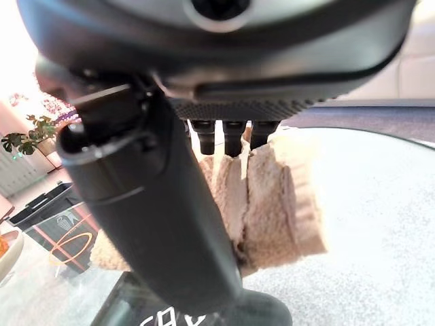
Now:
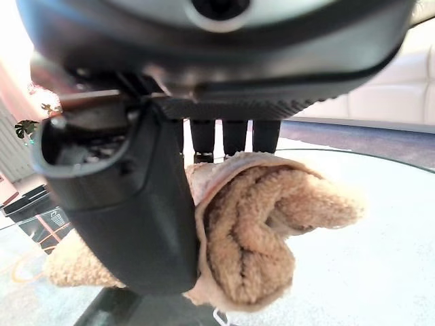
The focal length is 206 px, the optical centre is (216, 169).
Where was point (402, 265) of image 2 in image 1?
[385, 225]
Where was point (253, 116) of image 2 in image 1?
on the gripper
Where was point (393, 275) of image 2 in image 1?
[378, 235]
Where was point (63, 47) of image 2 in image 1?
on the gripper
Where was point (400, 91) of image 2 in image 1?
hidden
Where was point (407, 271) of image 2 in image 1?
[390, 230]
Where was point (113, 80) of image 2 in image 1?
on the gripper
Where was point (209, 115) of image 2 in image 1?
on the gripper
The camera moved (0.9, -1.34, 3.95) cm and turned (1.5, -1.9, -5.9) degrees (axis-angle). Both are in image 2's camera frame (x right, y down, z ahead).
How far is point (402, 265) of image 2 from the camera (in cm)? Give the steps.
Match in image 1: (385, 225)
Lens distortion: small
Without the rotation = (385, 225) rotated by (-1.5, 1.9, 5.9) degrees = (391, 251)
Shift in y = 251 − 265 = -14 px
Pixels from centre = 251 − 169 = 82 px
Depth = (focal length × move down − pixels from centre × move ahead) ÷ shift = (206 × (-1.34) − 82 × 3.95) ÷ (-14) = (-276.04 − 323.9) ÷ (-14) = -599.94 ÷ (-14) = 42.9 cm
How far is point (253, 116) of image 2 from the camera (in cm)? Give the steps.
Match in image 1: it moves with the camera, so can't triangulate
Depth by eye ≈ 8.2 cm
